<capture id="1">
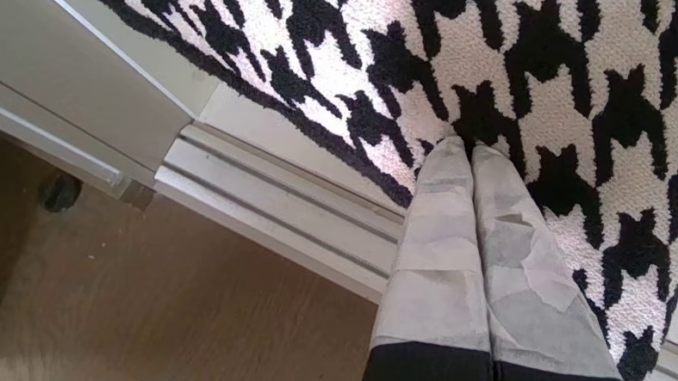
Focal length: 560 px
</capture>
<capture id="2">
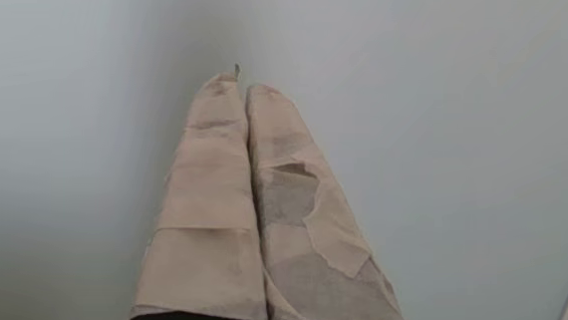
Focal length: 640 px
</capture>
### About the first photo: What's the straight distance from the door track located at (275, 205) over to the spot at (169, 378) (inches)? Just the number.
10.9

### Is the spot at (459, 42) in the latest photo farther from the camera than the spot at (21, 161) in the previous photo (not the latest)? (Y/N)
N.

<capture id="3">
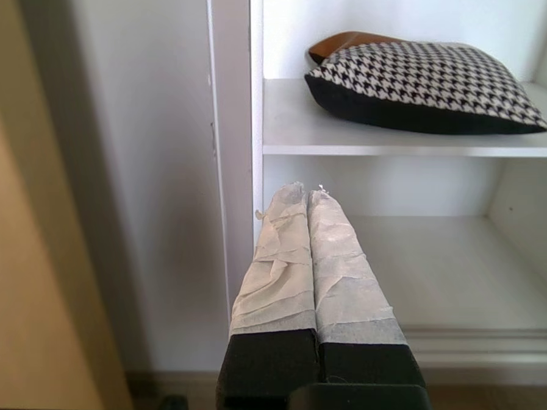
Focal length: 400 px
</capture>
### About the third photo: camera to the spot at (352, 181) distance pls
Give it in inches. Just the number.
48.5

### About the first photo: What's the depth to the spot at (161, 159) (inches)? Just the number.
29.1

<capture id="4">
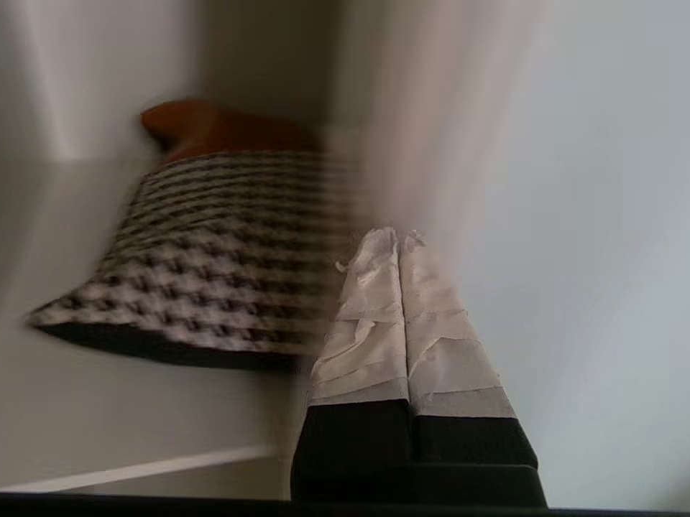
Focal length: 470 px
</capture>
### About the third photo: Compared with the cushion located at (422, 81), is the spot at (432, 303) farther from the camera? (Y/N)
Y.

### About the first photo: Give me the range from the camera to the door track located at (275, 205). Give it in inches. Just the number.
27.1

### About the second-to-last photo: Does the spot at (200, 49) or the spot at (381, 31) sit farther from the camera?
spot at (381, 31)

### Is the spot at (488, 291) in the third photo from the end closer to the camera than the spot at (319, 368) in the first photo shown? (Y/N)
N.

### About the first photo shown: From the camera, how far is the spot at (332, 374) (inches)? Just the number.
27.3

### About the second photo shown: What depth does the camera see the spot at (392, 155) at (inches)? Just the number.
28.2

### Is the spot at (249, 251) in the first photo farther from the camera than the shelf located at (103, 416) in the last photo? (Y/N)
Y.

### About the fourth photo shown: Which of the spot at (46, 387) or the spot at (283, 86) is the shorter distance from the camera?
spot at (46, 387)

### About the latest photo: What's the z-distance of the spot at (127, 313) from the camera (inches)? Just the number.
13.8

